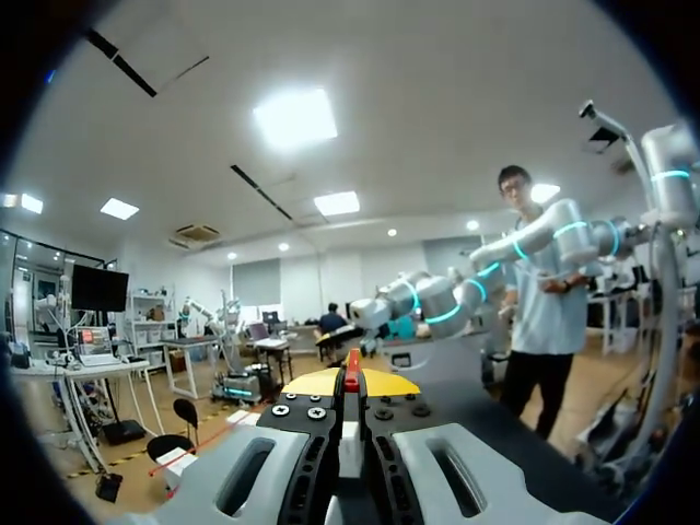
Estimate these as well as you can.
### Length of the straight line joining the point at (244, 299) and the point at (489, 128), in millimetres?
Approximately 5789 mm.

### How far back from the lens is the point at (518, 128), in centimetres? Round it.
Estimated at 168 cm.

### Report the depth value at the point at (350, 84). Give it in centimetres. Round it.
The camera is 133 cm from the point at (350, 84).

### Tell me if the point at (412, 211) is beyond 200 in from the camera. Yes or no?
no

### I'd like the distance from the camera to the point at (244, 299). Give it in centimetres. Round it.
The camera is 521 cm from the point at (244, 299).

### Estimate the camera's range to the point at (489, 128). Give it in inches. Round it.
Roughly 70 in from the viewpoint.

